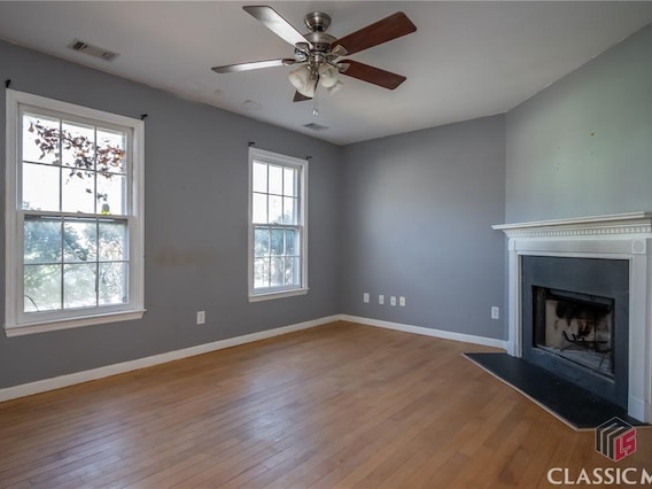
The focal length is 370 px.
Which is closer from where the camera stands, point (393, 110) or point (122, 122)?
point (122, 122)

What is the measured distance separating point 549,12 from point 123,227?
360cm

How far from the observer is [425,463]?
1956 mm

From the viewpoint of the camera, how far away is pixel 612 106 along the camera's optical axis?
9.04ft

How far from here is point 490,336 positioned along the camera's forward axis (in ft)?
13.7

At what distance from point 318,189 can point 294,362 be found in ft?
8.26

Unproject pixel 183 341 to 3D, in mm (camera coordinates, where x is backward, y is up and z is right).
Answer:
(-3666, -971, -1432)

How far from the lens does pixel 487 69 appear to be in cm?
304

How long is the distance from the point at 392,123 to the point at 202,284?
2.88 metres

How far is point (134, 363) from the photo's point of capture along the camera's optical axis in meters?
3.30

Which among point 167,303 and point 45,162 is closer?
point 45,162

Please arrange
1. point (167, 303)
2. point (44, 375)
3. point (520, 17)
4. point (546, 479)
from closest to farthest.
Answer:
point (546, 479), point (520, 17), point (44, 375), point (167, 303)

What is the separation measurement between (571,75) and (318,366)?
3361mm

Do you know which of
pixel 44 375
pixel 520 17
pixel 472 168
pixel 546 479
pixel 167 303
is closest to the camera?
pixel 546 479

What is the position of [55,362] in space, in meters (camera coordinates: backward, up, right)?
(-2.85, -0.92, -2.11)

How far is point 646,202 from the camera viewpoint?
97.9 inches

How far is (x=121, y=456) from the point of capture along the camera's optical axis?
78.1 inches

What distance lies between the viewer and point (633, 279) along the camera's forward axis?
8.22 ft

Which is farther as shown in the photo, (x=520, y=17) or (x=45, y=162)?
(x=45, y=162)

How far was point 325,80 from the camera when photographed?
7.72 ft

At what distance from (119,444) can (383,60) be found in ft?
10.4

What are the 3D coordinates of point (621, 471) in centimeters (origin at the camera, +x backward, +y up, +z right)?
(-190, -116, 151)

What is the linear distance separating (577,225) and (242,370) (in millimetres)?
3058
